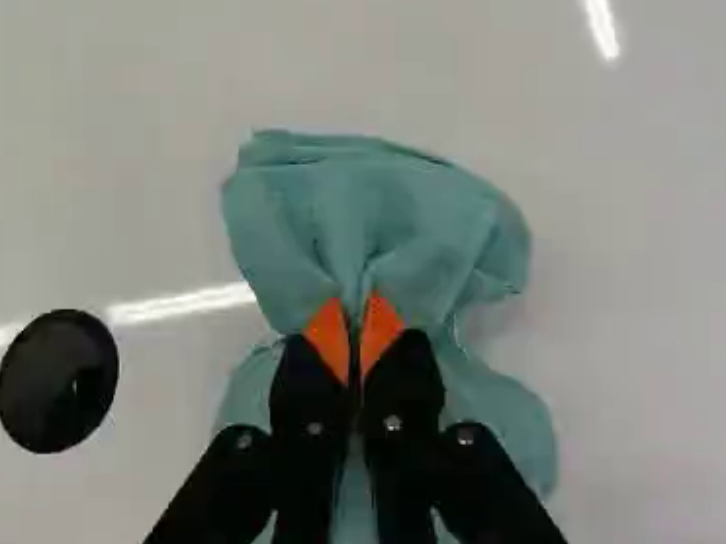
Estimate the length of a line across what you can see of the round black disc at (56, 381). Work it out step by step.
Actual span ≈ 8.4 cm
Edges: (56, 310), (56, 453)
Span in the image = 453 - 310 = 143 px
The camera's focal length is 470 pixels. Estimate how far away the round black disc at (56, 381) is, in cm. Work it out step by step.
Depth = focal length × actual span / span in the image = 470 × 8.4 / 143 = 27.6 cm
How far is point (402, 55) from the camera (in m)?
0.31
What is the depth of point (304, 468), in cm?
11.5
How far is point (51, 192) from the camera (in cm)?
32.1
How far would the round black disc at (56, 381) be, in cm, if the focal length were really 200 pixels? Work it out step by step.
Depth = focal length × actual span / span in the image = 200 × 8.4 / 143 = 11.7 cm
